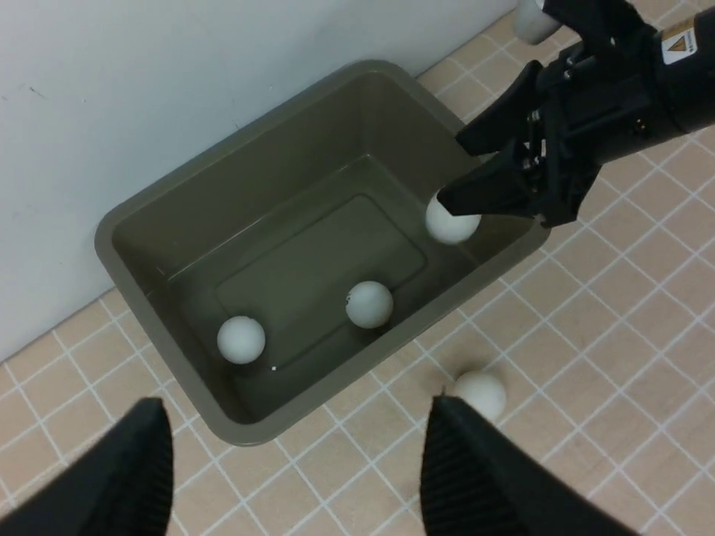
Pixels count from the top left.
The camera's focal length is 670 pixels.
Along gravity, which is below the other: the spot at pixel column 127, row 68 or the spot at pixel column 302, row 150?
The spot at pixel column 302, row 150.
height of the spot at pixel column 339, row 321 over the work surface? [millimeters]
0 mm.
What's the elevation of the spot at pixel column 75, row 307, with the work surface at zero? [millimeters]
0 mm.
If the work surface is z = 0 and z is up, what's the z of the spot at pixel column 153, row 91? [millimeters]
177 mm.
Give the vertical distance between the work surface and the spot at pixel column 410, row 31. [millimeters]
66 mm.
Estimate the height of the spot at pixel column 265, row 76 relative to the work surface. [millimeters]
125 mm.
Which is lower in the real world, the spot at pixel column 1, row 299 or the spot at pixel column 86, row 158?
The spot at pixel column 1, row 299.
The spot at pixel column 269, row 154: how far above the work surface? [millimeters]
68 mm.
